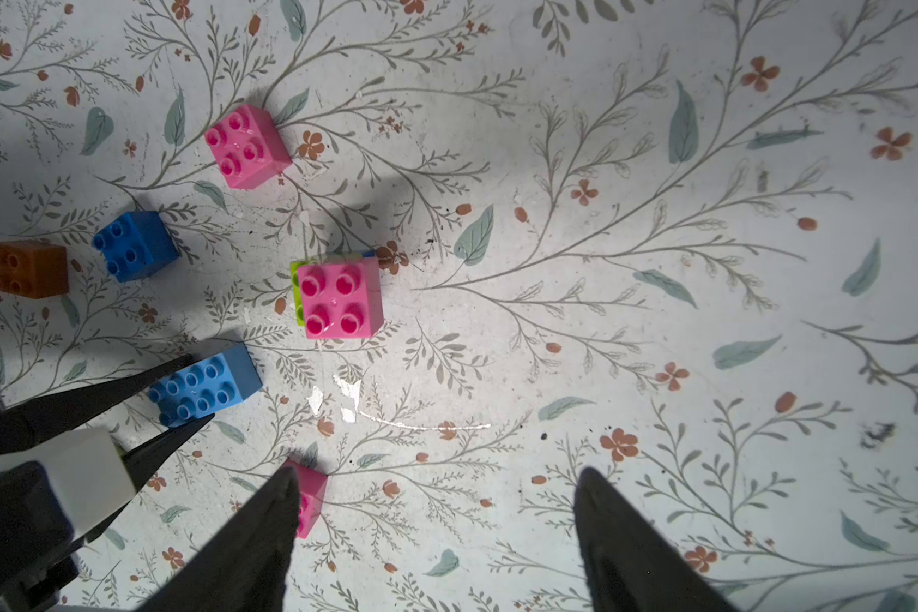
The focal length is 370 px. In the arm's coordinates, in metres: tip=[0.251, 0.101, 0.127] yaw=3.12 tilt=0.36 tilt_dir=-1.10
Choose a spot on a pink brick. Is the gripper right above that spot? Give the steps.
Pink brick: pixel (310, 498)
Where the gripper would land: (480, 340)
Error right in the image ≈ -0.103 m
Error up in the image ≈ -0.099 m
Image right, in the arm's axes = (cos(yaw), sin(yaw)) = (cos(3.12), sin(3.12)) = (-1.000, 0.022)
Image up, in the arm's axes = (-sin(yaw), cos(yaw)) = (-0.022, -1.000)
Move = error right × image right + error up × image up = -0.103 × (-1.000, 0.022) + (-0.099) × (-0.022, -1.000) = (0.105, 0.097) m
Target = tip + move = (0.251, 0.101) + (0.105, 0.097) = (0.356, 0.198) m
Length of the move = √(0.105² + 0.097²) = 0.143 m
Lined up (within 0.02 m)? 0.143 ≥ 0.02, so no
